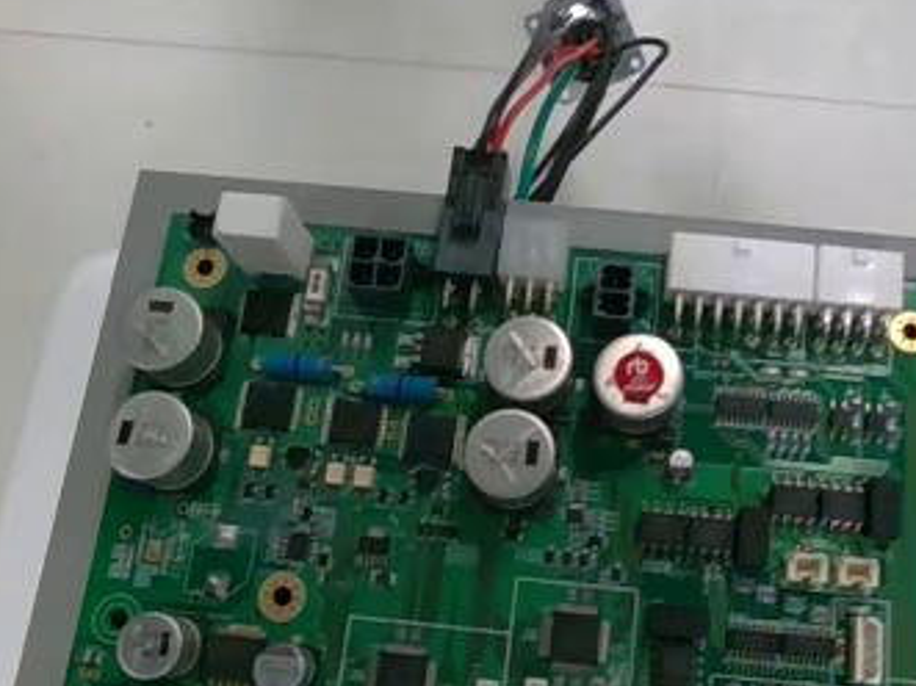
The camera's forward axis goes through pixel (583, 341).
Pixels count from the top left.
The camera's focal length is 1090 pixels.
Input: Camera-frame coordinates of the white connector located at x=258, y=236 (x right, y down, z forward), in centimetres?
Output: (-6.6, -2.1, 22.3)
